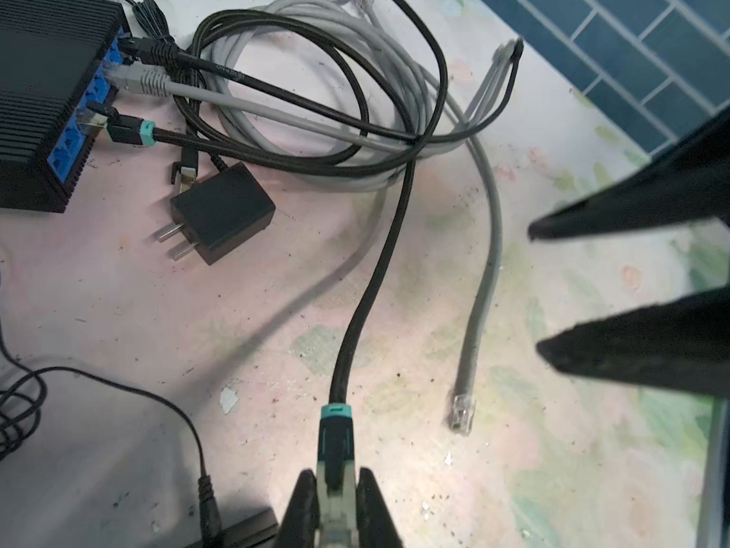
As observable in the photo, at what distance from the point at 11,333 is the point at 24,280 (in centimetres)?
2.7

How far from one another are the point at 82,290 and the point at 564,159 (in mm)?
449

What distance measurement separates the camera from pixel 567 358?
0.278 ft

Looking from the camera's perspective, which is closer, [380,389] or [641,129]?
[380,389]

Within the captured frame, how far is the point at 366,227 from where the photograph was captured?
246 mm

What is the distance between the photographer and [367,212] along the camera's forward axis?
25.2cm

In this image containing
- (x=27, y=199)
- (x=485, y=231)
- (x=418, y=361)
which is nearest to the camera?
(x=27, y=199)

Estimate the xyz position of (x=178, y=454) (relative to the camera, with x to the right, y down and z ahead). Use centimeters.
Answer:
(-9.4, 8.5, 14.6)

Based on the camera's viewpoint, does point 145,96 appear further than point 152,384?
Yes

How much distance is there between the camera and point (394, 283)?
23.5 centimetres

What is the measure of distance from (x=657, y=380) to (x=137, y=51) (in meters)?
0.28

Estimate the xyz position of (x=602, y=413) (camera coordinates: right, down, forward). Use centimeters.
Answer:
(18.1, 10.1, 25.9)

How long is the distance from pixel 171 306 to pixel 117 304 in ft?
0.09

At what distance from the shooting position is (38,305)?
0.15 m

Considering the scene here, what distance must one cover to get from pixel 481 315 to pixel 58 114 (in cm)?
27.6

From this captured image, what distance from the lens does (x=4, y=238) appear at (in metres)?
0.15

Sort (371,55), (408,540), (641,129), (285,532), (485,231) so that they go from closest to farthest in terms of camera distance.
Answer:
(285,532), (408,540), (485,231), (371,55), (641,129)

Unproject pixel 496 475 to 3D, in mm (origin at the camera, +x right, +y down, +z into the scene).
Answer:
(83, 121, 206)

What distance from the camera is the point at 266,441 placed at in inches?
6.43

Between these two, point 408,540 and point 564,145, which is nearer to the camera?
point 408,540

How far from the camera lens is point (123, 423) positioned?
14.3 cm

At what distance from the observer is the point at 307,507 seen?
0.07 m

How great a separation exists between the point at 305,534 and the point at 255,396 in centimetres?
11.8
